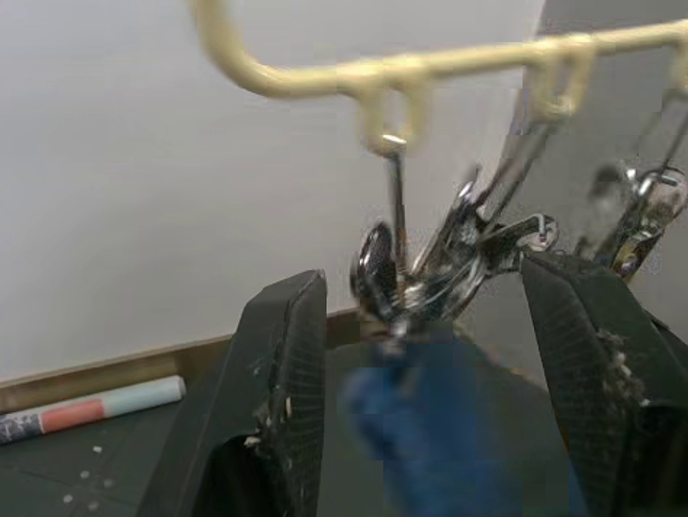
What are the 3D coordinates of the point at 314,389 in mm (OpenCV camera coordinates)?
(-4, 20, 87)

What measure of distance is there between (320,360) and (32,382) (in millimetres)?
1042

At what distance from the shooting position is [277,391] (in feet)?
0.235

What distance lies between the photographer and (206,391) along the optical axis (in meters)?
0.074

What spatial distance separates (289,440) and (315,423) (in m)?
0.014

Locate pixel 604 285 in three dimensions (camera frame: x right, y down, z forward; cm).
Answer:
(3.8, 0.4, 8.0)

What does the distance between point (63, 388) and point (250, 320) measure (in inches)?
41.68

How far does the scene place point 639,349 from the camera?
0.227ft

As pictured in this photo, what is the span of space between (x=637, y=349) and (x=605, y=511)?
2.1 centimetres

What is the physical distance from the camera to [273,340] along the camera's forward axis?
0.079m

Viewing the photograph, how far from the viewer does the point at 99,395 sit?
102.9 cm

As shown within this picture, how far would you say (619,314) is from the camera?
75 mm

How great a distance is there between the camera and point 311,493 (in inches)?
3.10

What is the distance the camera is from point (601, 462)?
0.232 ft

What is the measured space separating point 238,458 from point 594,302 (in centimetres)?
5.1

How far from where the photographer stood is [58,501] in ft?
3.039

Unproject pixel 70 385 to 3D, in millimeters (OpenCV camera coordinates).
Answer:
(-467, 218, 1016)
